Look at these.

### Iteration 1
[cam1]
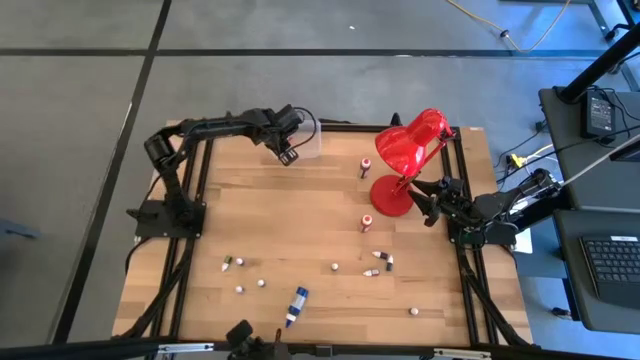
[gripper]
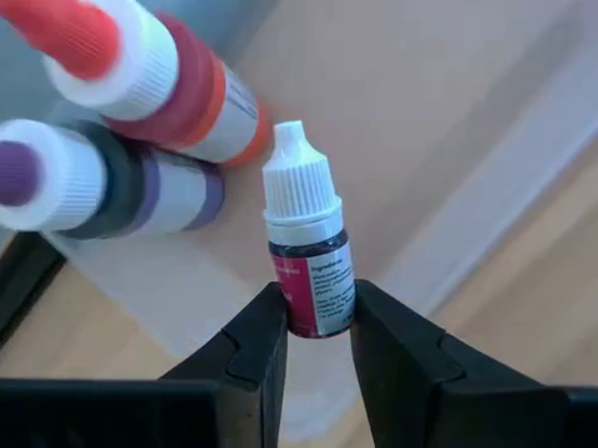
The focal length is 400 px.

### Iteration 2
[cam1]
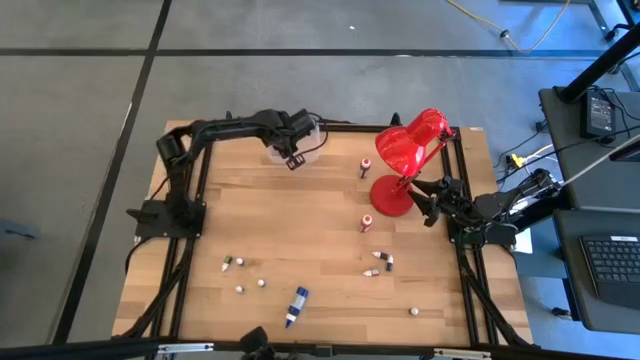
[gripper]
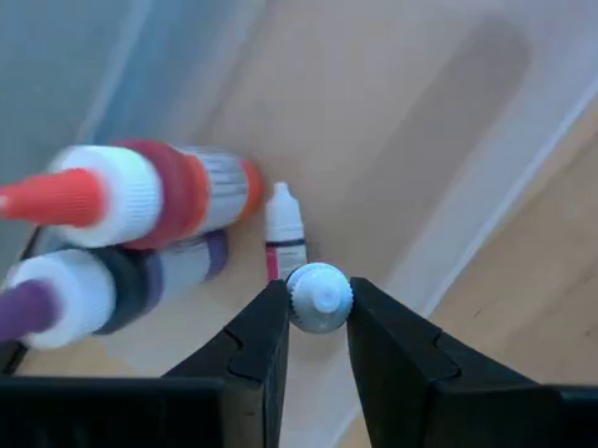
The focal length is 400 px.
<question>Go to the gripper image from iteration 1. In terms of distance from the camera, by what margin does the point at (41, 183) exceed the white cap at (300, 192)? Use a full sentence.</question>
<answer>Compared with the white cap at (300, 192), the point at (41, 183) is farther from the lens by 21 mm.</answer>
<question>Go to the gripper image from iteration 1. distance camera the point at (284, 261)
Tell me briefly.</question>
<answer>The depth at the point at (284, 261) is 87 mm.</answer>
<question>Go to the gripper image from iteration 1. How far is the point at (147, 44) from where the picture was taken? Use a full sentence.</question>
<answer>Looking through the camera, the point at (147, 44) is about 104 mm away.</answer>
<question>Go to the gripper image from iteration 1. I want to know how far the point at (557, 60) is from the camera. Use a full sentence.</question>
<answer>Measured from the camera, the point at (557, 60) is 159 mm away.</answer>
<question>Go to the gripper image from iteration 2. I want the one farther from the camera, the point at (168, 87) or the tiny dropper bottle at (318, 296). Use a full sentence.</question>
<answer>Of the point at (168, 87) and the tiny dropper bottle at (318, 296), the one sitting further away is the point at (168, 87).</answer>
